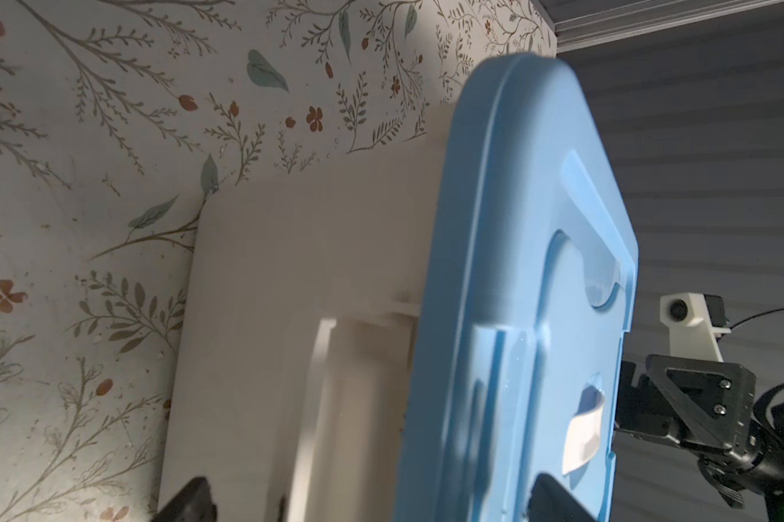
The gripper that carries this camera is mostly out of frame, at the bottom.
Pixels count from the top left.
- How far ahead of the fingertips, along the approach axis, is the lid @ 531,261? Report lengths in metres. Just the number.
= 0.024
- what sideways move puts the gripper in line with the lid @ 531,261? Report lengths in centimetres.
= right by 4.0
